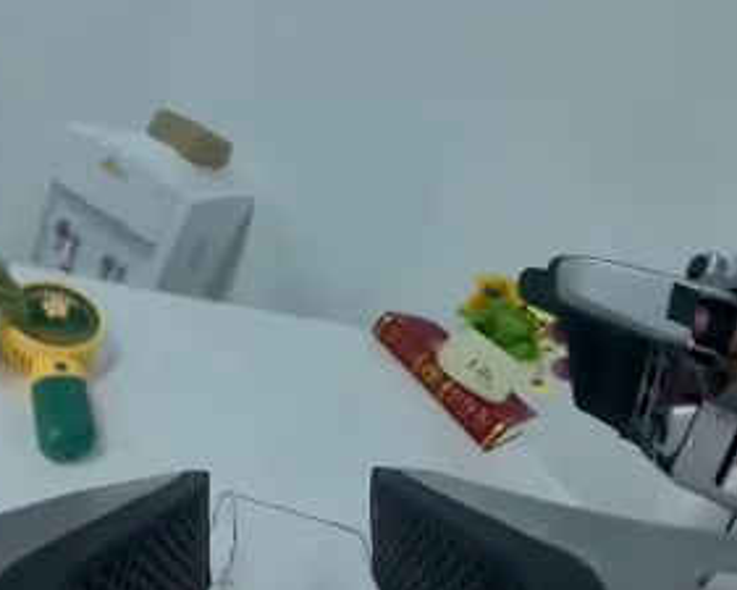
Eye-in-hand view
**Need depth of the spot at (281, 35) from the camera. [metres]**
about 0.743 m

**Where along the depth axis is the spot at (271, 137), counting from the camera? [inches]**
about 31.4 in

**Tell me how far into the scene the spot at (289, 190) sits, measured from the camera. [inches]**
about 32.3 in

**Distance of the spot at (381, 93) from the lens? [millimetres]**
about 762 mm

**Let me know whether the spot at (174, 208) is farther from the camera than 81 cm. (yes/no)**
no

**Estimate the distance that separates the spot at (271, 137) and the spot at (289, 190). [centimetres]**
about 12.3 cm

